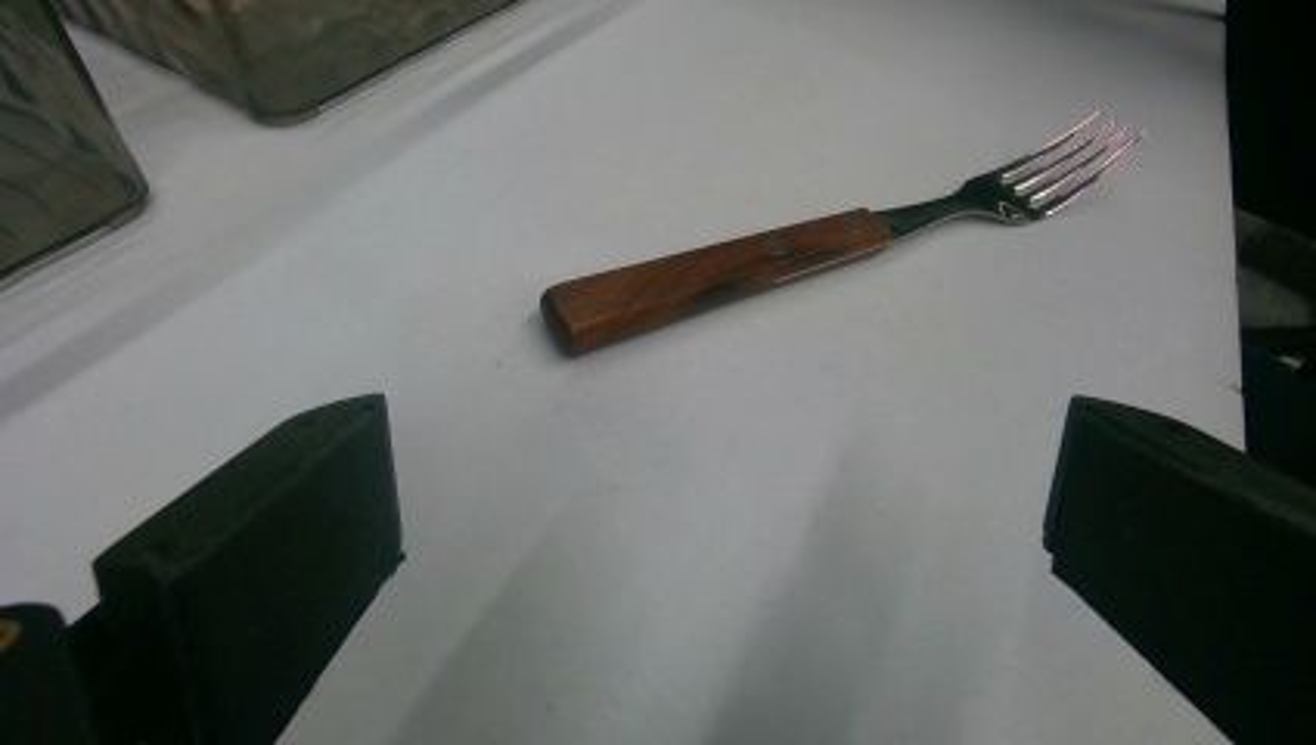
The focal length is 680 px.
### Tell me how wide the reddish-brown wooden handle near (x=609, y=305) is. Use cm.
1.5 centimetres wide.

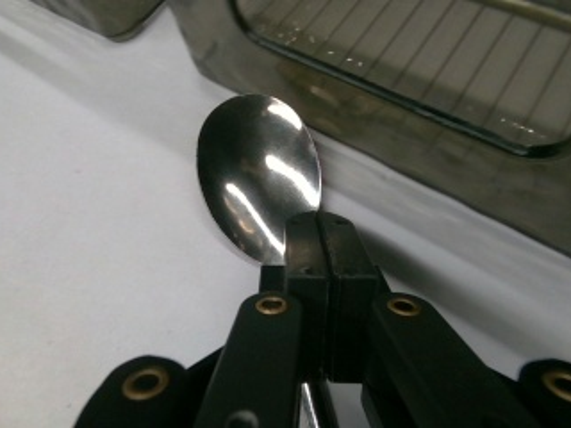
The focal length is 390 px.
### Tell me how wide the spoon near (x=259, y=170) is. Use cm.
3.2 centimetres wide.

